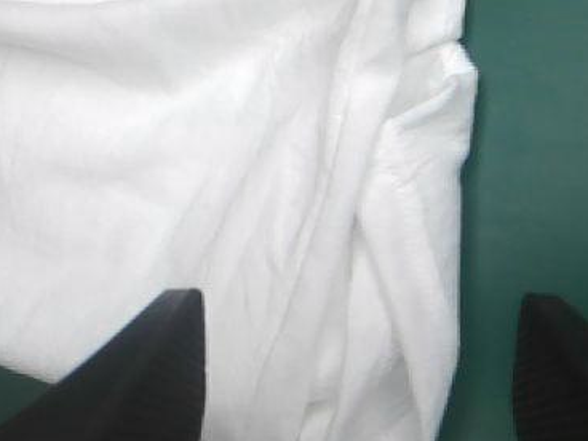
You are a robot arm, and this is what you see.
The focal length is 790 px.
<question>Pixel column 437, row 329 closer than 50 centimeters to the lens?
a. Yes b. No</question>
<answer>a</answer>
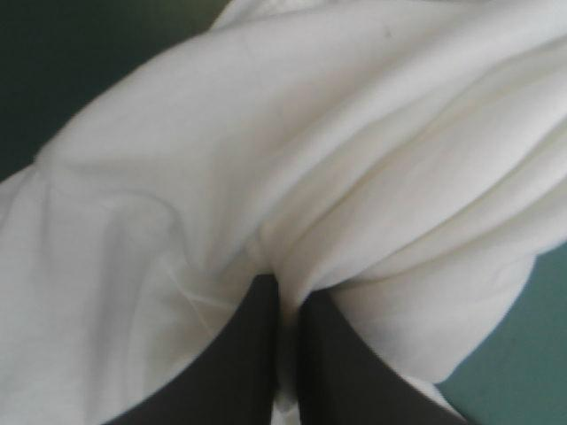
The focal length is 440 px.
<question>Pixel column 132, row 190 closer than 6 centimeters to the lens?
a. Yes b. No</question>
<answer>b</answer>
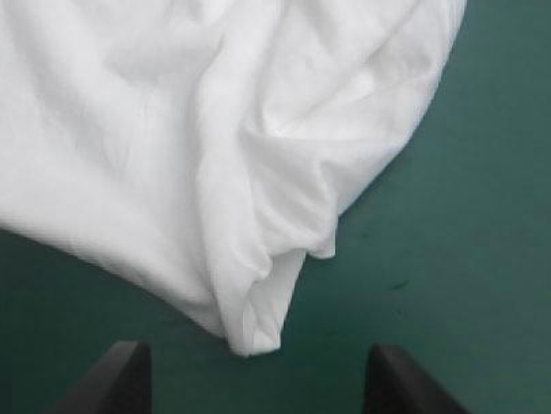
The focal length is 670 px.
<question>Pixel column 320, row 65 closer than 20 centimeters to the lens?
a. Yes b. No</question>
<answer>b</answer>
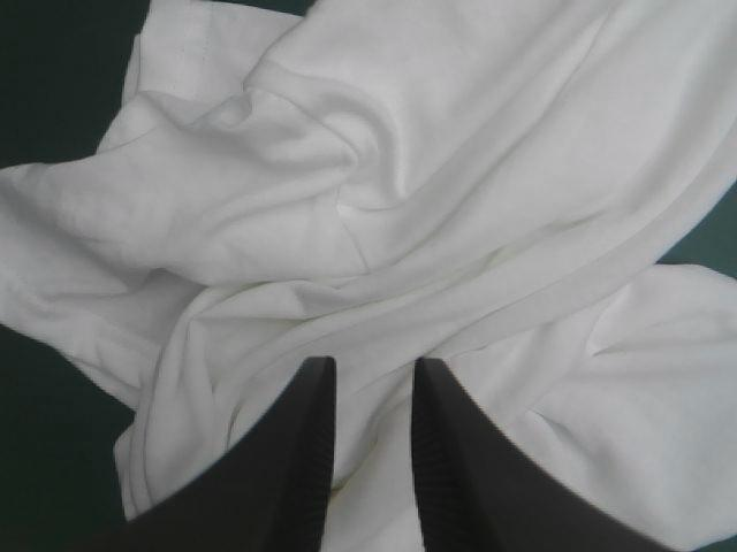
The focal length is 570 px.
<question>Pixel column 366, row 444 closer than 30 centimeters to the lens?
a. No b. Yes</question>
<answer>b</answer>
